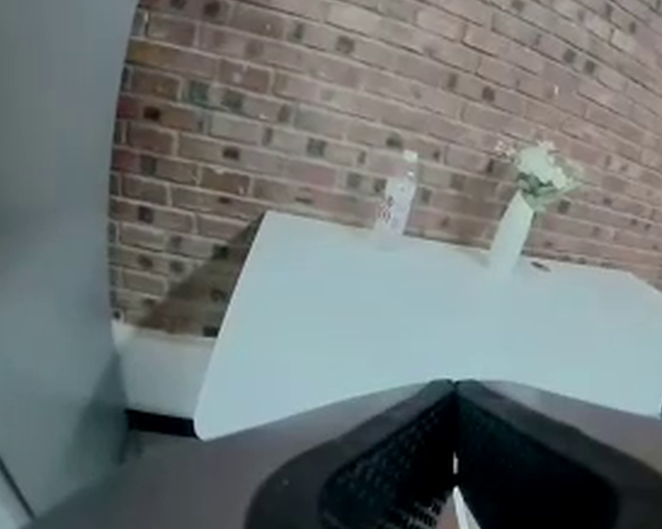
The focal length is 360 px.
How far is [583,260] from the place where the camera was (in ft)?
3.288

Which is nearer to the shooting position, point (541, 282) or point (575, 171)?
point (575, 171)

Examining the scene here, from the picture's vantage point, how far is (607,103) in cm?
76.0

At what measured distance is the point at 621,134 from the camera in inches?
31.67

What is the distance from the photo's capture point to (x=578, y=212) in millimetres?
916

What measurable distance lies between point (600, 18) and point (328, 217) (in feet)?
2.944

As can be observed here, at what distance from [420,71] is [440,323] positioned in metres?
0.546

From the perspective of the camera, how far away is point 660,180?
0.886 m

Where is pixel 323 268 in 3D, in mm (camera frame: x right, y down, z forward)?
(-14, 7, 682)

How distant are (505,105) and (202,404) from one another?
848 mm

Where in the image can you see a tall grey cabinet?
(32, 71)

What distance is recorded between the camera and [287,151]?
2.627 ft

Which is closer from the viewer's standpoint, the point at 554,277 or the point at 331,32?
the point at 331,32

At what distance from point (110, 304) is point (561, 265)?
1.214m

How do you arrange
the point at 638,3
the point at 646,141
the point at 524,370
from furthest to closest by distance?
the point at 646,141
the point at 638,3
the point at 524,370

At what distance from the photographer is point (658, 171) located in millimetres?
868

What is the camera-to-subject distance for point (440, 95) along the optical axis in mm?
751

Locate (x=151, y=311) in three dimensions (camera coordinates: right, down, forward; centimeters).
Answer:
(-46.2, 12.7, 97.0)
